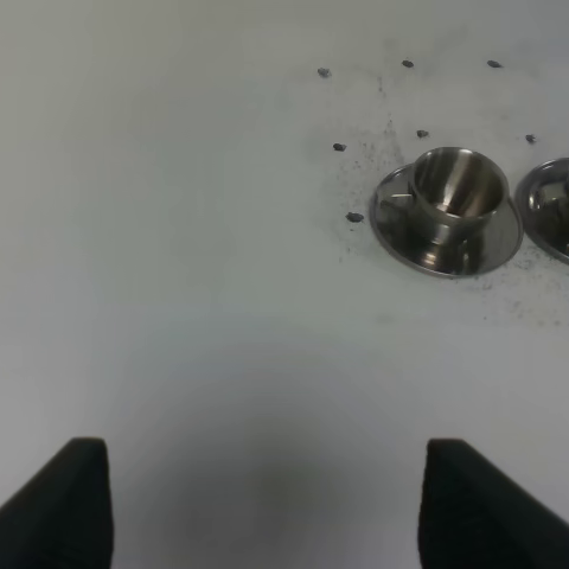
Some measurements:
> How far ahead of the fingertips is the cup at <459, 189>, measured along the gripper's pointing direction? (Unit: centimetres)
33.5 cm
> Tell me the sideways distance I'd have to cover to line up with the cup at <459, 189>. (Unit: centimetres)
right by 12.8 cm
